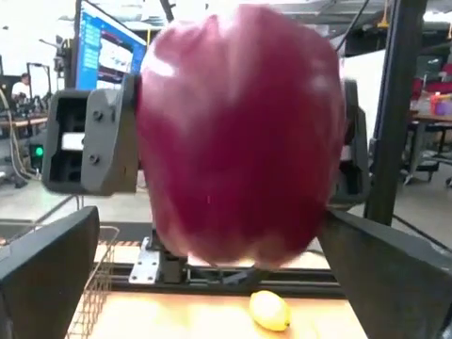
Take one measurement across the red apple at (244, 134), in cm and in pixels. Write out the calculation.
Real size ≈ 6.3 cm
Edge pixels: (138, 129), (342, 140)
Apparent size = √((342 − 138)² + (140 − 129)²) = 204 px
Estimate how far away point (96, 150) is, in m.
0.159
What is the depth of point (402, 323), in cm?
7.2
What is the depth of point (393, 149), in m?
0.496
